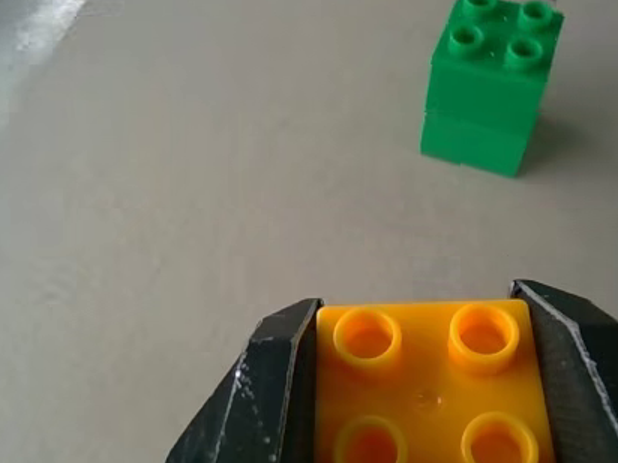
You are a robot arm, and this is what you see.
Query: I'd like the distance from the camera to the point at (425, 370). I need it in centimetres. Number only.
Result: 8.4
Query: Next, the distance between the point at (552, 442) and the point at (425, 370). I need it in centimetres. Number only.
Result: 2.0
Query: Of the two, the point at (327, 396) and the point at (92, 194), which one is farther back?
Result: point at (92, 194)
Query: distance camera the point at (189, 164)
I need it in centimetres. Number only.
Result: 18.3
Query: Compute the depth of the point at (552, 442) in camera coordinates. I need it in centimetres. Number only.
Result: 7.6
Query: Checking: how far is the point at (140, 9) from the point at (327, 396) (centimetres)? Number only.
Result: 18.7
Query: Tell which is farther away: the point at (140, 9) or the point at (476, 363).
Result: point at (140, 9)
